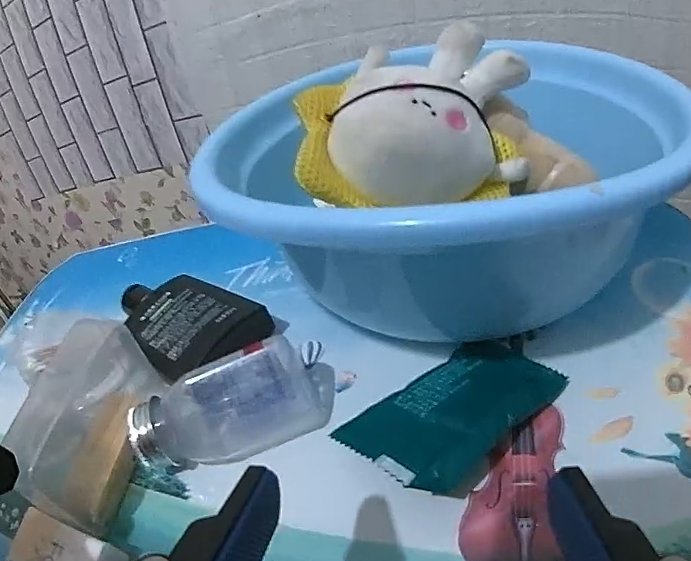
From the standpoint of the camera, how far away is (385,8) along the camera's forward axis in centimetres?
59.6

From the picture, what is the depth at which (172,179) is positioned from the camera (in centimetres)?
91.5

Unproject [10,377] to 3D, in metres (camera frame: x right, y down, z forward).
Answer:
(-0.277, 0.065, 0.310)

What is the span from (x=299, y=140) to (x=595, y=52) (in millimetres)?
198

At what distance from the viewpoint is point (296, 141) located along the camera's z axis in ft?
0.966

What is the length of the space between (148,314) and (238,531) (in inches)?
7.93

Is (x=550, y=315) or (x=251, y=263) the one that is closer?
(x=550, y=315)

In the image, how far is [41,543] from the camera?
15.4 cm

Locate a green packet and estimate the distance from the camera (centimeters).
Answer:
[458,413], 16.4 centimeters

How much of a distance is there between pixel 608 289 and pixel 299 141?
0.670ft

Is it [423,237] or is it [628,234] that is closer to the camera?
[423,237]

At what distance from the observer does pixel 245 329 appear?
232 mm

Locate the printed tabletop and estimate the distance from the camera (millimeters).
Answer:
(690, 522), 116 millimeters

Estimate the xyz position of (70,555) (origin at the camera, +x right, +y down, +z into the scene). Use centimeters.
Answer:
(-12.0, 10.6, 14.8)

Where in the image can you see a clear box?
(65, 421)

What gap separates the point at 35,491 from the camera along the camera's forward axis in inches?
5.83

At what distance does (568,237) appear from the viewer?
0.145m

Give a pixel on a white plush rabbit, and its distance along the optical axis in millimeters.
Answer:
(412,143), 197 millimeters

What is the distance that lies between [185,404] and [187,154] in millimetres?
780

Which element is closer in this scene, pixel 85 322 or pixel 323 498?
pixel 323 498

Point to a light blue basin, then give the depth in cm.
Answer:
(458,282), 16.4 cm

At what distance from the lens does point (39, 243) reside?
1.191 metres
